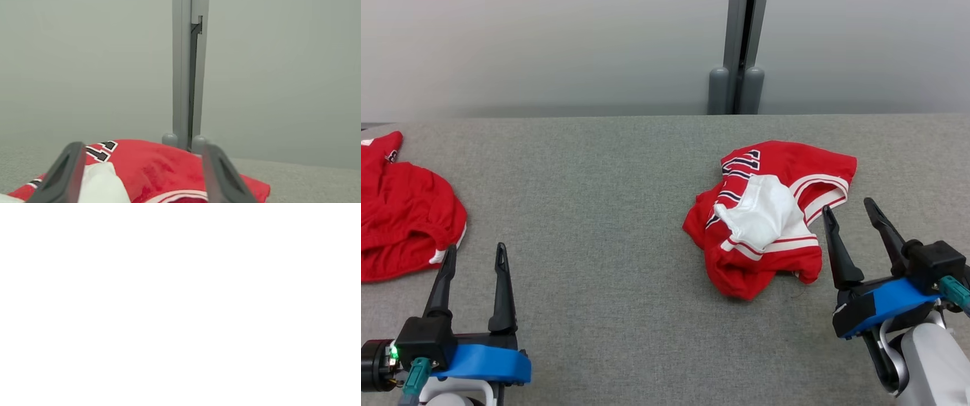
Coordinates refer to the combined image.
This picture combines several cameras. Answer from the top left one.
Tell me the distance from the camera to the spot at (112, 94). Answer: ~0.664 m.
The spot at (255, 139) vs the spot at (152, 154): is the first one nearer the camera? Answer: No.
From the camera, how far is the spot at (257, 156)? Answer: ~0.660 m.
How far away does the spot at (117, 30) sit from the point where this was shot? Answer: ~0.613 m.
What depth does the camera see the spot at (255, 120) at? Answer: ~0.633 m.
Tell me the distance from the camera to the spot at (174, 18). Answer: ~0.590 m.
